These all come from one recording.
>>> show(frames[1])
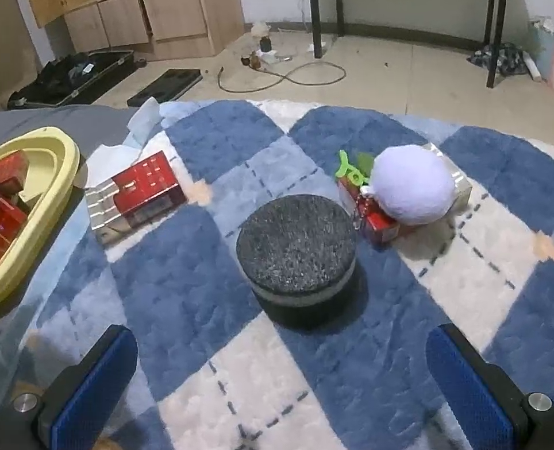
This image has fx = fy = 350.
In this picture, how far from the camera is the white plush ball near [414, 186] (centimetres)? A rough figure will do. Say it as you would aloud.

Twenty centimetres

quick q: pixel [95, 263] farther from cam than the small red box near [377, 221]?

Yes

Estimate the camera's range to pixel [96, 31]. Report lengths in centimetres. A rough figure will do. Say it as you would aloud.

One hundred sixty-seven centimetres

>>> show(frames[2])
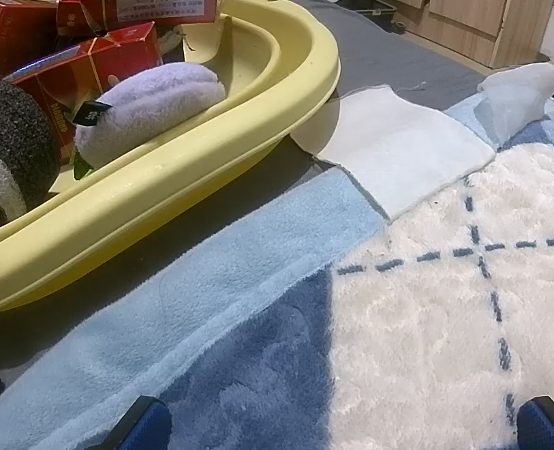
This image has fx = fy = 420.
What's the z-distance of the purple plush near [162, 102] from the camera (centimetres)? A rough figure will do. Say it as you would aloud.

Sixteen centimetres

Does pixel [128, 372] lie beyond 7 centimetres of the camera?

Yes

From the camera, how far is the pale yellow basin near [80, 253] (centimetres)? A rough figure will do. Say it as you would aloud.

Thirteen centimetres

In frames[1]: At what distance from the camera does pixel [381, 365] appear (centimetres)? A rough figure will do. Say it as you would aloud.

Nineteen centimetres

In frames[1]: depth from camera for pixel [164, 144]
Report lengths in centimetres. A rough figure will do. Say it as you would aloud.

Thirty-six centimetres

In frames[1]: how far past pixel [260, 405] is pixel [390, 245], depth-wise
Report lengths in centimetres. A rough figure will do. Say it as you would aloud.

Five centimetres

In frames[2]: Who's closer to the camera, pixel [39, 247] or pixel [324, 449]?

Pixel [324, 449]

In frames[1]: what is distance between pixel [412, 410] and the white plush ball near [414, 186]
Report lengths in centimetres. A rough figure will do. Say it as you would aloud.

Thirteen centimetres

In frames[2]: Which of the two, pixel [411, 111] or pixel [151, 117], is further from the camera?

Pixel [411, 111]

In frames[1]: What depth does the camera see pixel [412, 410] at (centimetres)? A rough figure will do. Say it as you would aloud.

Sixteen centimetres

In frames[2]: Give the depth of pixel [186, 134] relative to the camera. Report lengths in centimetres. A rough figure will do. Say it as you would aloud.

Fourteen centimetres

